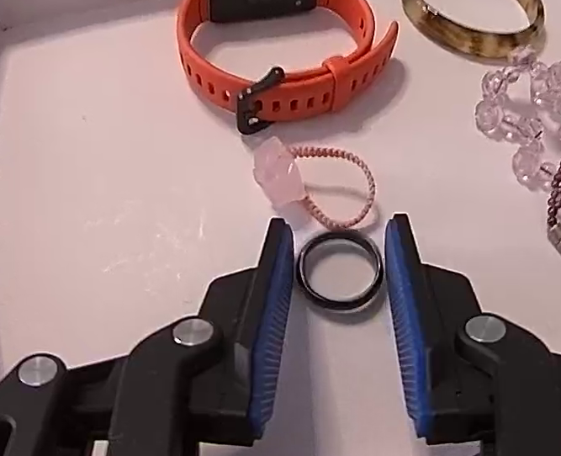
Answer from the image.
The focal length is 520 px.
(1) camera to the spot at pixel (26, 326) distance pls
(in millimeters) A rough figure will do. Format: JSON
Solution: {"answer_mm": 126}
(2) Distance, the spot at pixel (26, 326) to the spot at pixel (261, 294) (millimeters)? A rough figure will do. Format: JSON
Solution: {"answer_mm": 72}
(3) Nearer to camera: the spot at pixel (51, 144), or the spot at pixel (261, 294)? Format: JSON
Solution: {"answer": "spot at pixel (261, 294)"}
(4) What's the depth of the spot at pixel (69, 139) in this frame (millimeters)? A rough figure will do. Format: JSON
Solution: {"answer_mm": 152}
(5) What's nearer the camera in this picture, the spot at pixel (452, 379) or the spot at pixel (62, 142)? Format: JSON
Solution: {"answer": "spot at pixel (452, 379)"}
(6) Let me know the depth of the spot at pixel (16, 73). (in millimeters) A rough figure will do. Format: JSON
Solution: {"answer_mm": 164}
